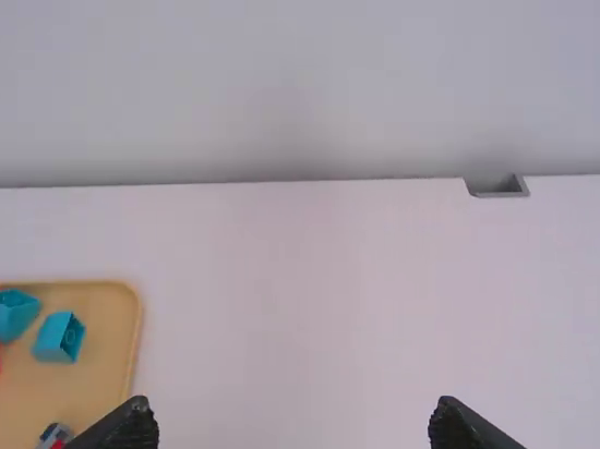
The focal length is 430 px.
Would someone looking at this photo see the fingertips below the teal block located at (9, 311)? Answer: Yes.
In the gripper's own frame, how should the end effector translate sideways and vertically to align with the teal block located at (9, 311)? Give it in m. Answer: You'd move 0.224m to the left and 0.109m down.
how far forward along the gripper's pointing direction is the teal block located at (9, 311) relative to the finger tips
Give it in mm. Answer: Still 217mm.
